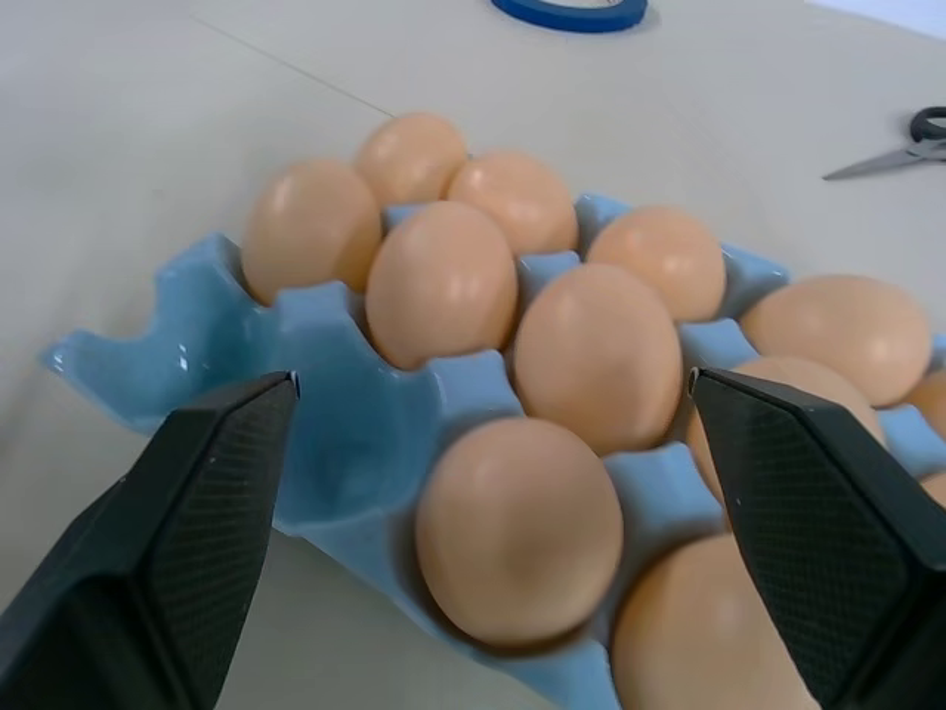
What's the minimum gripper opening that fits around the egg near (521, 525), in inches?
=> Around 1.6in, I'd say.
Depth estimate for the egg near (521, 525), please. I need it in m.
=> Looks like 0.103m.
